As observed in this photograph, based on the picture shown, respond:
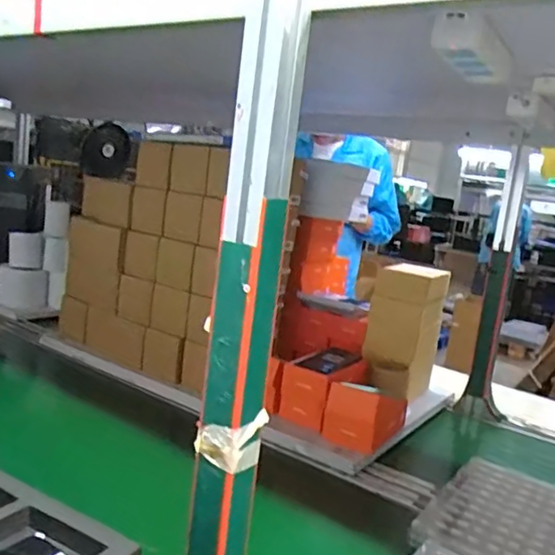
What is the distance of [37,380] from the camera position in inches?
61.59

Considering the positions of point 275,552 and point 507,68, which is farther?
point 275,552

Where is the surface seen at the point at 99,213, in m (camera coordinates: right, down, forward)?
(-0.408, -0.146, 1.325)

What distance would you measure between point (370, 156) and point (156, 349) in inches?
40.15

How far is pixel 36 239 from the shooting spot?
1.71 metres

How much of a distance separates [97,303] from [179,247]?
0.852 ft

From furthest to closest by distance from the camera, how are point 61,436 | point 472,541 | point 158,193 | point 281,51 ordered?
1. point 61,436
2. point 158,193
3. point 472,541
4. point 281,51

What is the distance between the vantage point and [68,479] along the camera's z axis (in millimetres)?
1619

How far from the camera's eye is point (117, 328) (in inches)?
53.11

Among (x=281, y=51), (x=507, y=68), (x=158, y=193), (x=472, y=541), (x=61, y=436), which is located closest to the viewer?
(x=281, y=51)

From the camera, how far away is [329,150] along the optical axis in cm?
196.2

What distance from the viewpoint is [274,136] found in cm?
49.0

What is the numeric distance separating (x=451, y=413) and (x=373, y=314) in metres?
0.32

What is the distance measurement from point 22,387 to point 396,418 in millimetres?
1022

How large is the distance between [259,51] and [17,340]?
50.99 inches

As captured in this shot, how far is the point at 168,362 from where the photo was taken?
134.3 cm

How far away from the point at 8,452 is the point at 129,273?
67.9 cm

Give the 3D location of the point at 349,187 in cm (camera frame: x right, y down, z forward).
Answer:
(17.2, -21.5, 137.3)

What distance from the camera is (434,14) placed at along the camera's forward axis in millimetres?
596

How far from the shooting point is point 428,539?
75.3 cm

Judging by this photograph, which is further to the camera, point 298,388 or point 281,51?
point 298,388

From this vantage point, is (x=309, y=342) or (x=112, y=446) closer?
(x=309, y=342)

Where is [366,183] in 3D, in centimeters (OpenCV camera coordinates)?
(22.1, -23.3, 142.7)
